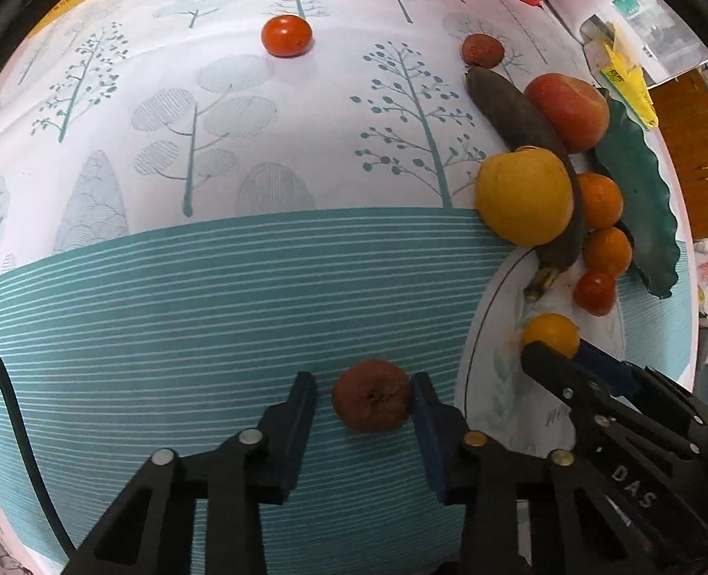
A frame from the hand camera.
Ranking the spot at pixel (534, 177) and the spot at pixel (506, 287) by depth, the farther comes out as the spot at pixel (506, 287).
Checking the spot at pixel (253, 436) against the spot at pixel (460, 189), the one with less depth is the spot at pixel (253, 436).
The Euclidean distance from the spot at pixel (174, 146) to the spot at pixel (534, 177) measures 171 millimetres.
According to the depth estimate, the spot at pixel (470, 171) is 155 millimetres from the camera.
